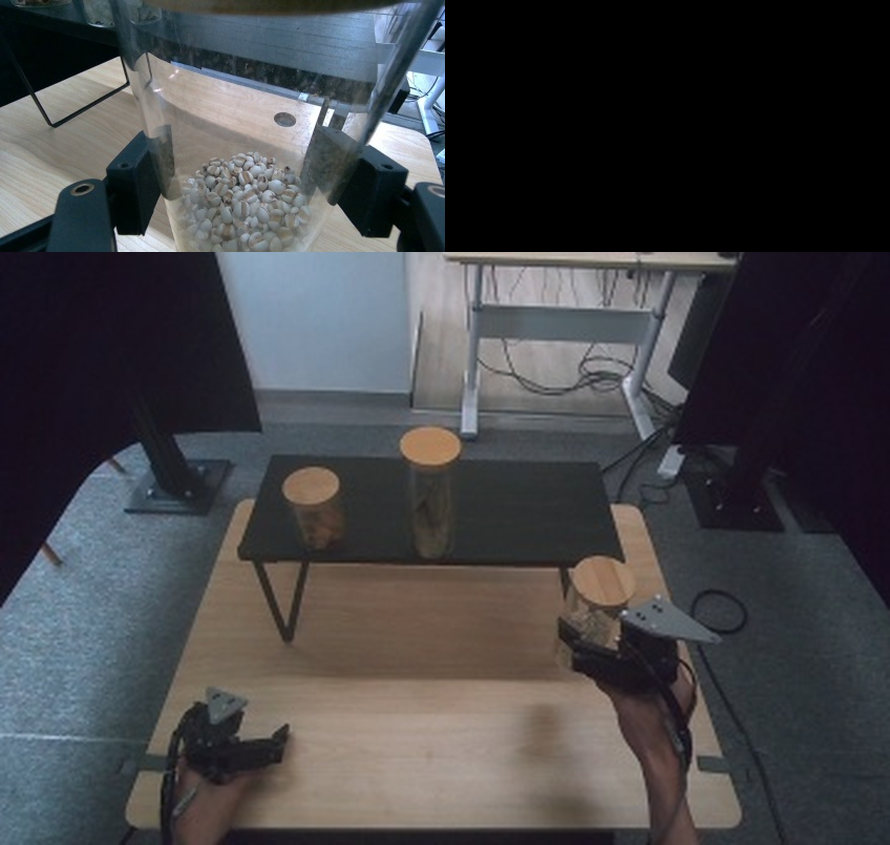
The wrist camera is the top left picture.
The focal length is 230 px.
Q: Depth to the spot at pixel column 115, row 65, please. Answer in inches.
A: approximately 25.6 in
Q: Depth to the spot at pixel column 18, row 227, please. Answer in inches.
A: approximately 11.1 in
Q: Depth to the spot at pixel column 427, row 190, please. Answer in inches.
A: approximately 2.4 in
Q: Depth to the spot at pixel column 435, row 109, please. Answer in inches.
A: approximately 62.4 in
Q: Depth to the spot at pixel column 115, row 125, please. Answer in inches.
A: approximately 17.3 in
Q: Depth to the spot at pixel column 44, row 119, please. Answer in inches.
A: approximately 17.6 in
